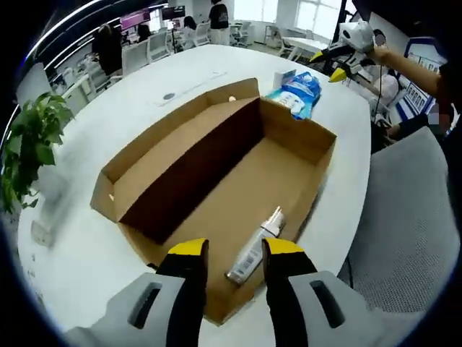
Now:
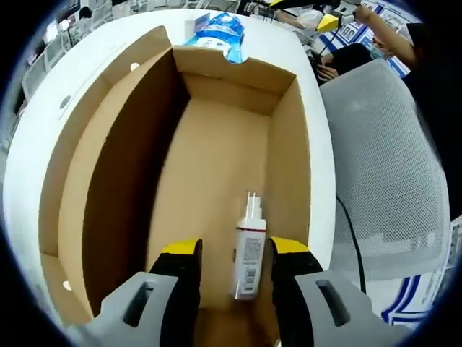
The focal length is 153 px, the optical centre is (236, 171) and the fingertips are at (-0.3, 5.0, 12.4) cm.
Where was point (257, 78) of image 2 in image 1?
[310, 134]
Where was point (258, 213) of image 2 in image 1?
[278, 222]
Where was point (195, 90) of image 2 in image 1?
[268, 130]
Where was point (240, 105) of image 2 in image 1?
[296, 151]
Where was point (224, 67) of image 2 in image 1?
[290, 121]
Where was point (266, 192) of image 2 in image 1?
[293, 212]
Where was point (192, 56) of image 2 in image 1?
[270, 107]
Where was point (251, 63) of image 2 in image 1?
[307, 122]
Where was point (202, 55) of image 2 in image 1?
[277, 108]
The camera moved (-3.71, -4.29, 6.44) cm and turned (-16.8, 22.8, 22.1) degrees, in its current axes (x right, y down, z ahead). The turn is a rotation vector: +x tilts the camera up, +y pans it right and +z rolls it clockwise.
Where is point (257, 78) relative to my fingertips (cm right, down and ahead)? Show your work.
In image 1: (310, 134)
Lens distortion: too large to triangulate
Depth ~ 15.9 cm
Right of the camera ~ 2.6 cm
Down from the camera ~ -11.2 cm
From the fingertips = (right, down, depth) - fingertips = (2.6, -11.2, 15.9) - (-0.3, 5.0, 12.4) = (2.9, -16.2, 3.5) cm
Between the fingers? no
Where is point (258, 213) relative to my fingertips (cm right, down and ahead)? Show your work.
In image 1: (278, 222)
Lens distortion: small
With the camera's turn undone = (278, 222) rotated by (16.8, -22.8, -22.1) degrees = (223, 168)
Shift in y = 168 - 213 = -45 px
Pixels from centre = 168 - 171 = -3 px
Depth = (focal length * move down - pixels from centre * move ahead) / shift = (153 * (-4.29) - (-3) * 6.44) / (-45) = (-656.37 - (-19.32)) / (-45) = -637.05 / (-45) = 14.2 cm
Right of the camera ~ 2.2 cm
Down from the camera ~ 4.0 cm
From the fingertips = (right, down, depth) - fingertips = (2.2, 4.0, 14.2) - (-0.3, 5.0, 12.4) = (2.5, -1.0, 1.8) cm
Between the fingers? no
